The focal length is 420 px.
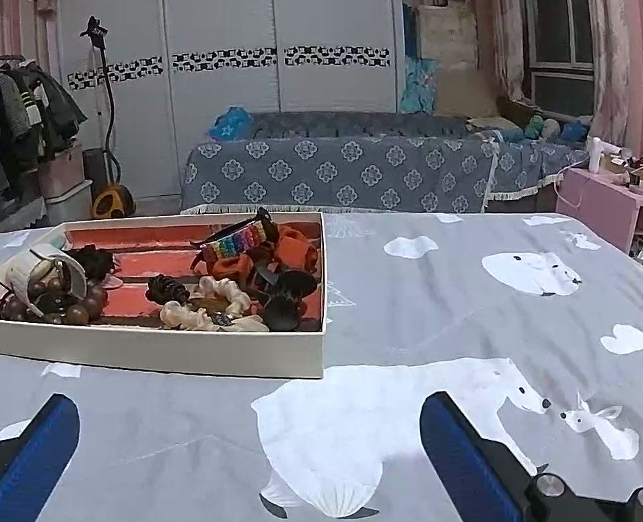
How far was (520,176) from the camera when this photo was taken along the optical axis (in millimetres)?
1681

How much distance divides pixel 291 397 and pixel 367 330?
3.52 inches

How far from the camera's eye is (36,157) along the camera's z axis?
190.0 centimetres

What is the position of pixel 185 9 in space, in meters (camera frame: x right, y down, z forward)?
(-1.034, -2.135, 2.893)

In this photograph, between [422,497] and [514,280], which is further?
[514,280]

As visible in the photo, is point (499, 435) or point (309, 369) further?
point (309, 369)

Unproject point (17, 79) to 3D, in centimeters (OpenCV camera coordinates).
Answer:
(-164.0, -107.3, 170.4)

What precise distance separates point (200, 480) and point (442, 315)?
8.58 inches

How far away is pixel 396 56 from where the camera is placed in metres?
3.27

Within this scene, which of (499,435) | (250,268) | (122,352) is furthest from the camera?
(250,268)

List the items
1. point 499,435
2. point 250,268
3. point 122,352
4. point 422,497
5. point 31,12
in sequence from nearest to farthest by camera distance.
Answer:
point 422,497 < point 499,435 < point 122,352 < point 250,268 < point 31,12

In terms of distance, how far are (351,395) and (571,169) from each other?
6.154ft

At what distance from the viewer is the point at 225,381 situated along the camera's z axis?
24.9 cm

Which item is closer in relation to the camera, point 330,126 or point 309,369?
point 309,369

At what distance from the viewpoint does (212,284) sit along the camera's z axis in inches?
12.36

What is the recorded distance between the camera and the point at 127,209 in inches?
117.62

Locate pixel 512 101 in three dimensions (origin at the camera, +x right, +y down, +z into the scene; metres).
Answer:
(1.648, -1.328, 3.060)

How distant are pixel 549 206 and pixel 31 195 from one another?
2961mm

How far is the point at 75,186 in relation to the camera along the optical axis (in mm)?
2693

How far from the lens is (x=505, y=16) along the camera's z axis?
2.75 metres

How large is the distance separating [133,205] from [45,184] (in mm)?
830

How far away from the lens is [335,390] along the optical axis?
0.24 meters

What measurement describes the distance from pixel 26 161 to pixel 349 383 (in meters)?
2.36
